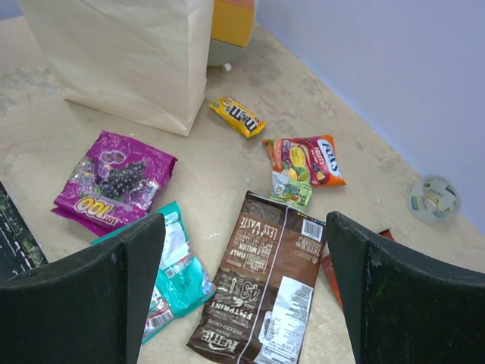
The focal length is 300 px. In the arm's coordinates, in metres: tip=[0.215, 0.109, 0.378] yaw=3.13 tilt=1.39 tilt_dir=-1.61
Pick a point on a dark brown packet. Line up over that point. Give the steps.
Dark brown packet: pixel (275, 246)
Going straight down, the gripper lands at: (207, 303)
Gap right in the picture: about 0.109 m
Gap up in the picture: about 0.090 m
Picture right, in the arm's axes = (cos(yaw), sin(yaw)) = (cos(3.13), sin(3.13)) = (-1.000, 0.012)
Picture up, in the arm's axes = (-sin(yaw), cos(yaw)) = (-0.012, -1.000)
Move = gap right * picture right + gap up * picture up = 0.109 * (-1.000, 0.012) + 0.090 * (-0.012, -1.000) = (-0.110, -0.089) m
New position = tip + move = (0.215, 0.109) + (-0.110, -0.089) = (0.105, 0.020) m
Distance to move = sqrt((-0.110)^2 + (-0.089)^2) = 0.141 m
Lined up before moving (within 0.02 m)? 0.141 >= 0.02, so no
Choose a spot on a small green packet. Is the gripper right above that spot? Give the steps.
Small green packet: pixel (292, 192)
Going straight down, the gripper lands at: (207, 303)
Gap right in the picture: about 0.144 m
Gap up in the picture: about 0.193 m
Picture right, in the arm's axes = (cos(yaw), sin(yaw)) = (cos(3.13), sin(3.13)) = (-1.000, 0.012)
Picture up, in the arm's axes = (-sin(yaw), cos(yaw)) = (-0.012, -1.000)
Move = gap right * picture right + gap up * picture up = 0.144 * (-1.000, 0.012) + 0.193 * (-0.012, -1.000) = (-0.146, -0.191) m
New position = tip + move = (0.215, 0.109) + (-0.146, -0.191) = (0.069, -0.082) m
Distance to move = sqrt((-0.146)^2 + (-0.191)^2) = 0.240 m
Lined up (within 0.02 m)? 0.240 >= 0.02, so no
